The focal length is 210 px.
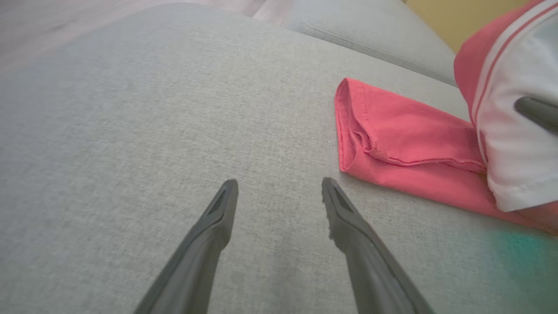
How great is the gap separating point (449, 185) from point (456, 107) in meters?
0.190

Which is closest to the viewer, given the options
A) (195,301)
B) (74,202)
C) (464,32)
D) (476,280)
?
(195,301)

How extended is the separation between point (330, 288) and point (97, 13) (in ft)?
4.730

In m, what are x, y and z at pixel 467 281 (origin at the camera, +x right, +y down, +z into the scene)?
(0.133, 0.081, 0.143)

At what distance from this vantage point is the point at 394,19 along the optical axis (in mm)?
660

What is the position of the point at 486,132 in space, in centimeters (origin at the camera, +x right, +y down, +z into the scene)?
(15.7, -2.5, 15.4)

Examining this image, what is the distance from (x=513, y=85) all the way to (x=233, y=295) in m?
0.222

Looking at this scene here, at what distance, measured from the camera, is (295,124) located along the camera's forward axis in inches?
7.49

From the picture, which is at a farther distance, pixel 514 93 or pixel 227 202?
pixel 514 93

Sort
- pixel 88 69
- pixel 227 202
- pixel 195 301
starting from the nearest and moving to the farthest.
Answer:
pixel 195 301, pixel 227 202, pixel 88 69

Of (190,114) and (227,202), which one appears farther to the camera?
(190,114)

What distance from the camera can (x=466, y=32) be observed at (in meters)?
0.701

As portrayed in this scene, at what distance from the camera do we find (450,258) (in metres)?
0.149

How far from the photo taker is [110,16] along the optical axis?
3.110ft

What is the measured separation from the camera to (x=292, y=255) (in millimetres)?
130

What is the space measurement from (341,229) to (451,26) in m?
1.118

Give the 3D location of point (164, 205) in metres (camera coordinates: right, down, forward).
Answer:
(-0.070, 0.024, 0.130)

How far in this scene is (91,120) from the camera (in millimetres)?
153

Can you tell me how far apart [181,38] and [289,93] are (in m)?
0.153

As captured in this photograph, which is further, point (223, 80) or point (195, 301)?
point (223, 80)

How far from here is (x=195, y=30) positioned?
269mm

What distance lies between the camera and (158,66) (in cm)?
20.4

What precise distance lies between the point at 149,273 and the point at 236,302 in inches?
1.93
